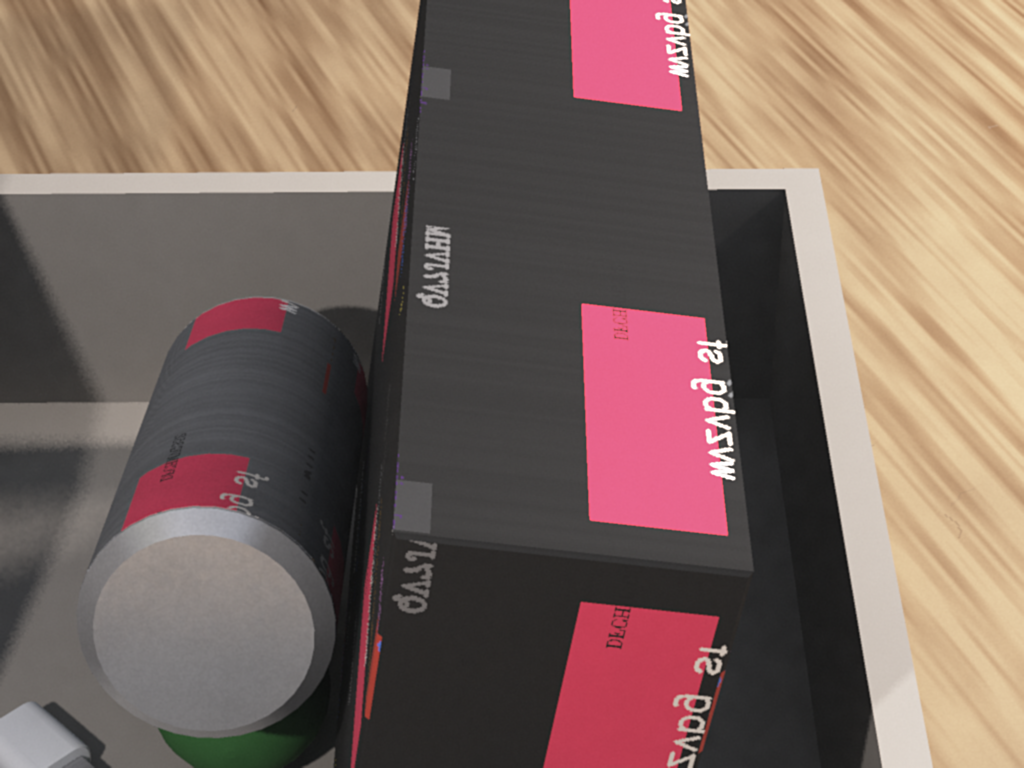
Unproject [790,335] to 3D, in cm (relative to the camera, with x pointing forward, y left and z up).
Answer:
(60.7, -7.4, 1.3)

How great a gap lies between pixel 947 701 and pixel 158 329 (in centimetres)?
24.1

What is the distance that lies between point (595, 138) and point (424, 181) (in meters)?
0.042

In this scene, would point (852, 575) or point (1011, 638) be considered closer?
point (852, 575)

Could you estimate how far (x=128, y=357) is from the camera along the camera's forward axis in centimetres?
65.2

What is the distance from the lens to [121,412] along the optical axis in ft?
2.161

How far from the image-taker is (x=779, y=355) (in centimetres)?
63.4

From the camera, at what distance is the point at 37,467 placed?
640mm

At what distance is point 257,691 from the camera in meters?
0.471

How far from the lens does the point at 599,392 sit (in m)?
0.405

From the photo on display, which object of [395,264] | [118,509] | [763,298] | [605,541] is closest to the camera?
[605,541]

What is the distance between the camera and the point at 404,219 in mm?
487

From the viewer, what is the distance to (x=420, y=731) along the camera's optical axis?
395mm

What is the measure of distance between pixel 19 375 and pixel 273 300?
0.385 feet

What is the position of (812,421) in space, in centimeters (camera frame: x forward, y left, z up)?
(56.1, -7.4, -0.9)

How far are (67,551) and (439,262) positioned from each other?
222mm

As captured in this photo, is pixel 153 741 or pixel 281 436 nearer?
pixel 281 436
